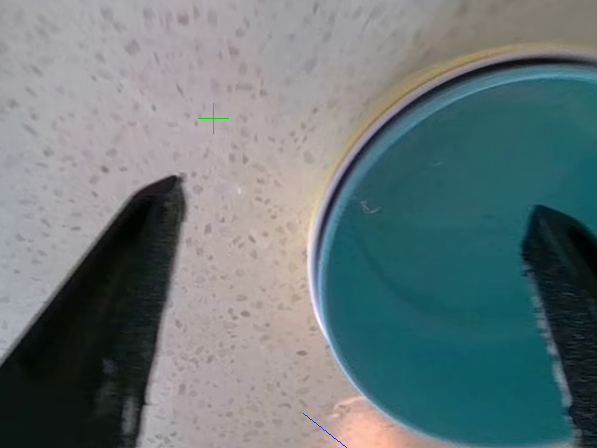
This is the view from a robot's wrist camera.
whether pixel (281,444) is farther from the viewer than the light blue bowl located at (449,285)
Yes.
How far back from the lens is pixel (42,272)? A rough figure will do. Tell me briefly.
Depth: 239 mm.
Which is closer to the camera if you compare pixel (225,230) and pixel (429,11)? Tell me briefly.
It looks like pixel (429,11) is nearer.
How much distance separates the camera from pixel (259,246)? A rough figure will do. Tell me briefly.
Maybe 240 mm.
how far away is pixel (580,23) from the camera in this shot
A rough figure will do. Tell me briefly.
The camera is 202 mm from pixel (580,23).
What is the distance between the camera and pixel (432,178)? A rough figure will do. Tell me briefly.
Close to 211 mm.
